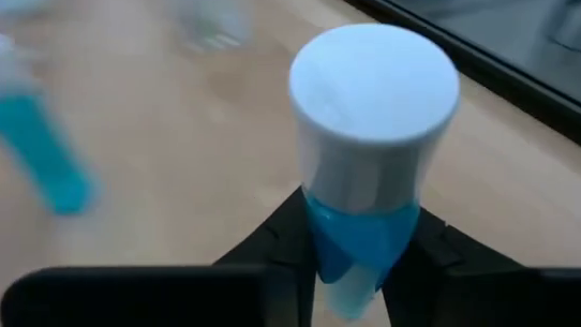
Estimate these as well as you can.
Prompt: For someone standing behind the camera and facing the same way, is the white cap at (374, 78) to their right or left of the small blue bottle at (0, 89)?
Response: right

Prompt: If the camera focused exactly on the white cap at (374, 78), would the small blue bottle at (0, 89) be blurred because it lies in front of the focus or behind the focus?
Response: behind the focus

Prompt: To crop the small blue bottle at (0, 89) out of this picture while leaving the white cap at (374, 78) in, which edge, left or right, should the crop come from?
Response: left

